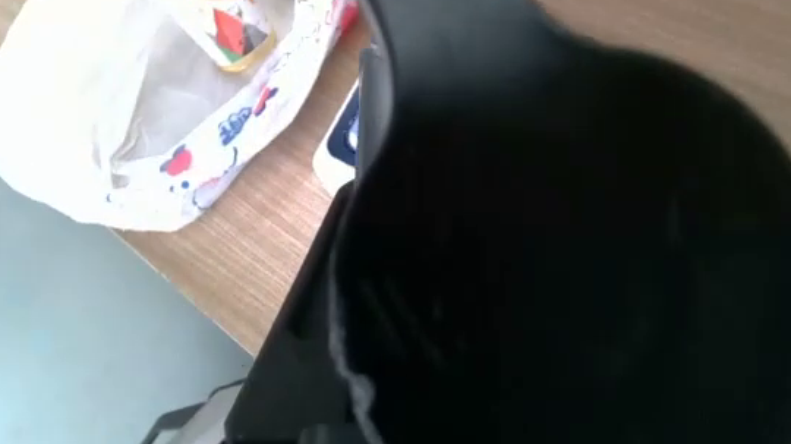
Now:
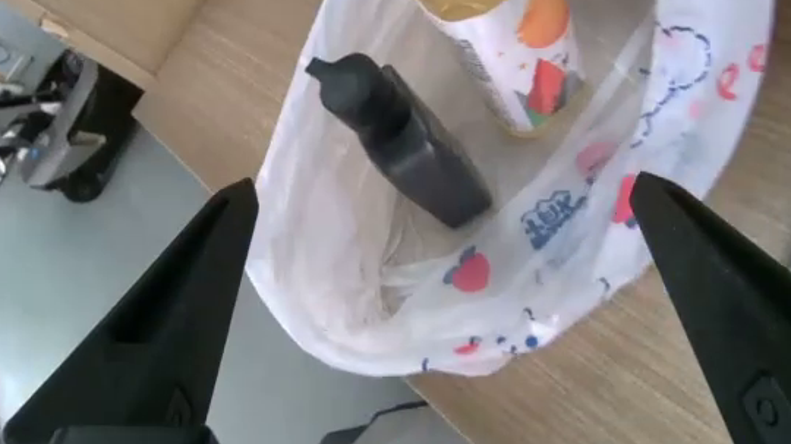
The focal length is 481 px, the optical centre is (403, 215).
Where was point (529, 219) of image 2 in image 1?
[223, 126]
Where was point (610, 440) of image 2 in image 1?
[252, 263]
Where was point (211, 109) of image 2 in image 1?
out of view
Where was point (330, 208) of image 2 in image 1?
[66, 110]
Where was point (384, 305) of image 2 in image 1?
[114, 186]
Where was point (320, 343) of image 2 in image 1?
[39, 200]
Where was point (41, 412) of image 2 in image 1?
on the gripper
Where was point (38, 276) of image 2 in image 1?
out of view
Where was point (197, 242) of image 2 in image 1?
on the gripper
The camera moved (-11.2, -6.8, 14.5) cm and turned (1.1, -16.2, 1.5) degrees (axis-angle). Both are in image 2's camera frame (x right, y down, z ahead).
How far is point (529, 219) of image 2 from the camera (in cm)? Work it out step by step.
Match in image 1: (223, 126)
Lens distortion: small
Corrected for the turn = (223, 126) rotated by (-1.1, 16.2, -1.5) degrees = (365, 143)
Parallax in x = 365 - 529 = -164 px
Pixels from centre = 365 - 403 = -38 px
Depth = (focal length * move right - pixels from centre * move ahead) / parallax = (481 * (-11.2) - (-38) * 14.5) / (-164) = (-5387.2 - (-551)) / (-164) = -4836.2 / (-164) = 29.5 cm
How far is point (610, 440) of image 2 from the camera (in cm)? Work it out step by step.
Match in image 1: (252, 263)
Lens distortion: small
Corrected for the turn = (252, 263) rotated by (-1.1, 16.2, -1.5) degrees = (394, 272)
Parallax in x = 394 - 610 = -216 px
Pixels from centre = 394 - 403 = -9 px
Depth = (focal length * move right - pixels from centre * move ahead) / parallax = (481 * (-11.2) - (-9) * 14.5) / (-216) = (-5387.2 - (-130.5)) / (-216) = -5256.7 / (-216) = 24.3 cm
